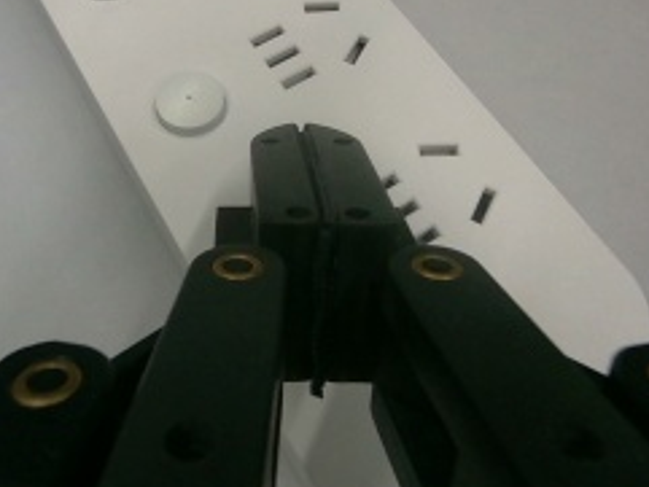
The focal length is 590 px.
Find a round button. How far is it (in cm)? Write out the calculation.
Location: (192, 103)
Edges: (154, 103), (224, 103)
Apparent size = 224 - 154 = 70 px
Real size ≈ 1.4 cm
Distance from the camera = focal length × real size / apparent size = 590 × 1.4 / 70 = 11.8 cm
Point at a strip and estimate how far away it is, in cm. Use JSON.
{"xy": [227, 30], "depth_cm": 12.7}
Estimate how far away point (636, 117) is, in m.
0.149
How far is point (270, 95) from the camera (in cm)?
12.1
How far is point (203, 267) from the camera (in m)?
0.076
